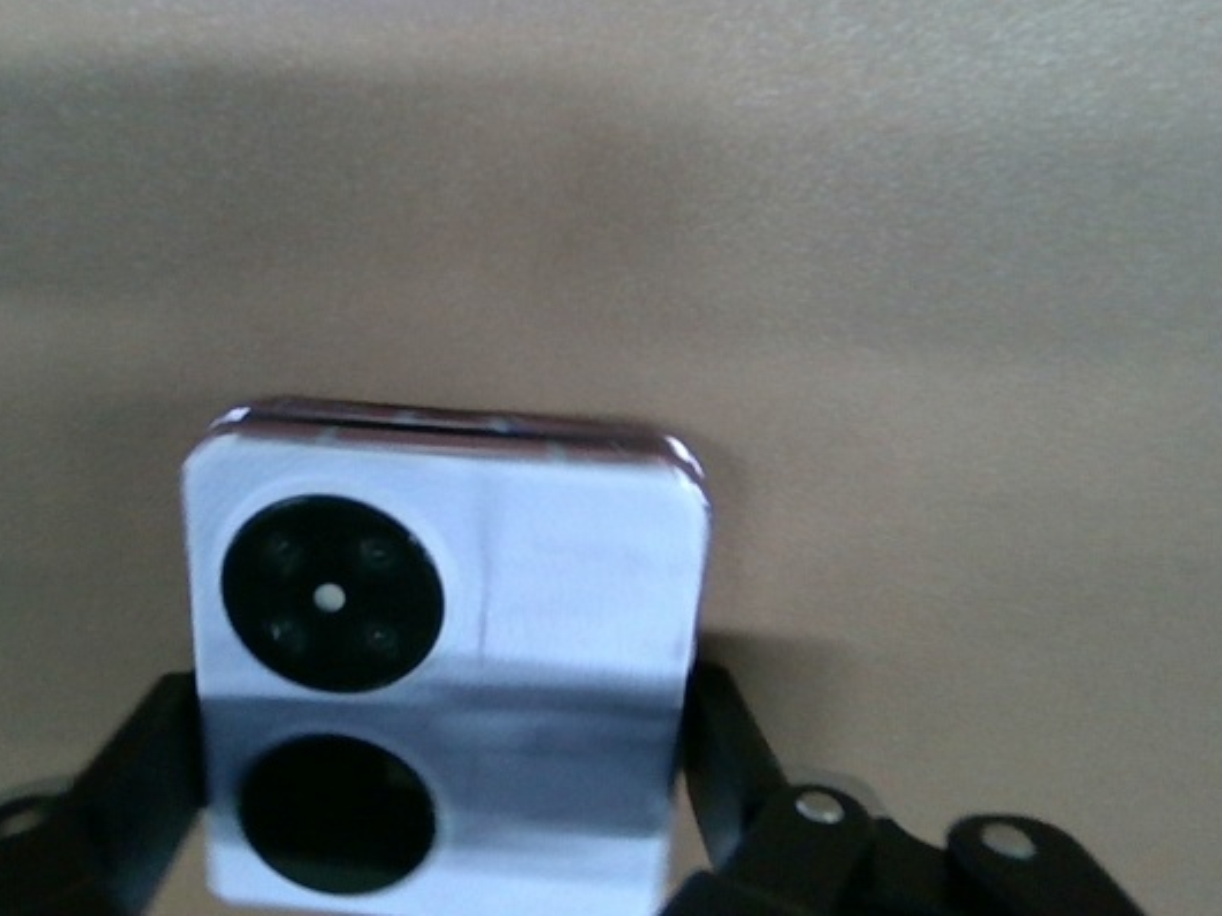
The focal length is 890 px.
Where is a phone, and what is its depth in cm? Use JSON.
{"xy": [445, 604], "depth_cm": 12.2}
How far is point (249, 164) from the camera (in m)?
0.121
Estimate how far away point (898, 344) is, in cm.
12.2
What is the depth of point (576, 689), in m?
0.124
